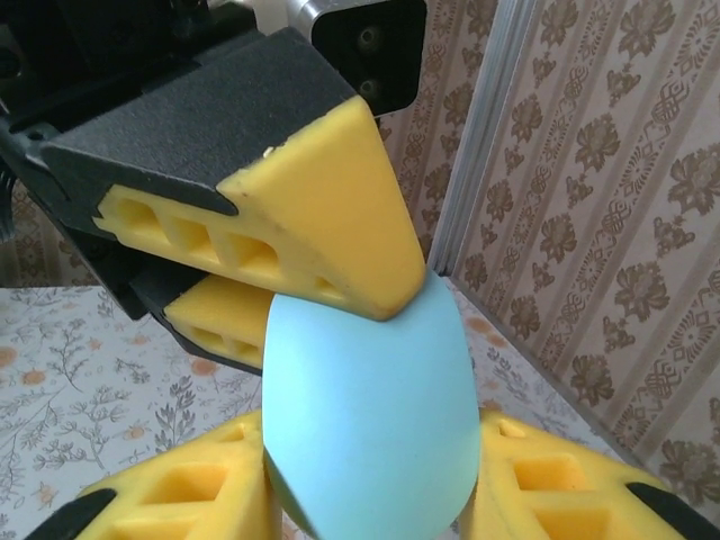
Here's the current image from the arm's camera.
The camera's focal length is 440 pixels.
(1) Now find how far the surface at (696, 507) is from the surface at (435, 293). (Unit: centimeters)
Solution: 55.0 cm
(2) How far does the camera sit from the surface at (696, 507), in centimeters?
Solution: 45.4 cm
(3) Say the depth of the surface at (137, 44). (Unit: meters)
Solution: 0.104 m
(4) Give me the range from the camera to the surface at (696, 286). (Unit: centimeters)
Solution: 45.3 cm
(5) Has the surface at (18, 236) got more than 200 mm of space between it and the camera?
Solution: yes
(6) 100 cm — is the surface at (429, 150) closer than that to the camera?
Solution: yes
